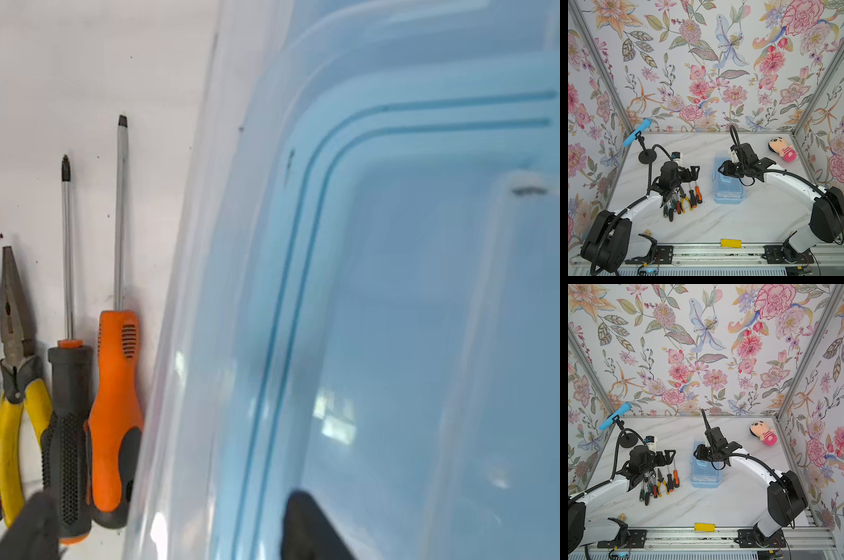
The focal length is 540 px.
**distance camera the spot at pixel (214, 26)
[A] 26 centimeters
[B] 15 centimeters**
A

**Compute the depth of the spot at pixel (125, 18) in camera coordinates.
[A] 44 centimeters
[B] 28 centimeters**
B

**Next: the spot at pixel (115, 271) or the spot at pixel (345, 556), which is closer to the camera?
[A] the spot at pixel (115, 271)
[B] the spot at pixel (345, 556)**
B

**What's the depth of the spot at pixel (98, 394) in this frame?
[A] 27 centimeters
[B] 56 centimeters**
A

